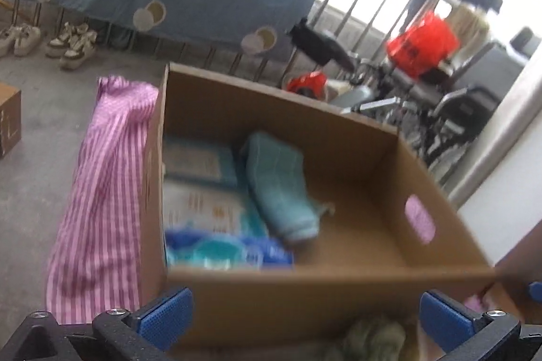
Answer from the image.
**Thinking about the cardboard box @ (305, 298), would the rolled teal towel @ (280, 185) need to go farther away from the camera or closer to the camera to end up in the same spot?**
closer

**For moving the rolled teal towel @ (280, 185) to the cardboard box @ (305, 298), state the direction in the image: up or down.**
down

